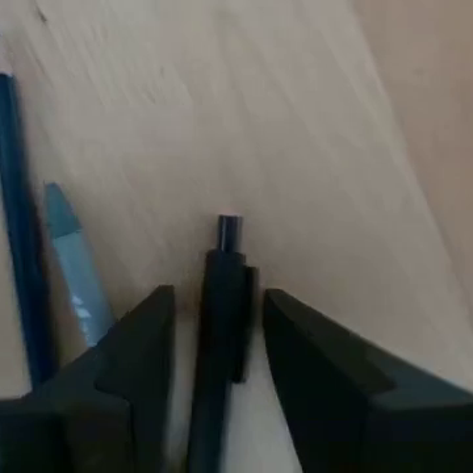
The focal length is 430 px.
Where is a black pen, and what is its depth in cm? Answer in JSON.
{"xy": [221, 296], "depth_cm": 10.3}
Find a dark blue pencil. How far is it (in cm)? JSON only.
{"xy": [13, 197], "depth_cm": 10.2}
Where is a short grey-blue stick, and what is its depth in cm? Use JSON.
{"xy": [71, 270], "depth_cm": 10.4}
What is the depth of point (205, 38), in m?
0.105
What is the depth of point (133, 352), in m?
0.069
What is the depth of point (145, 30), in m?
0.104
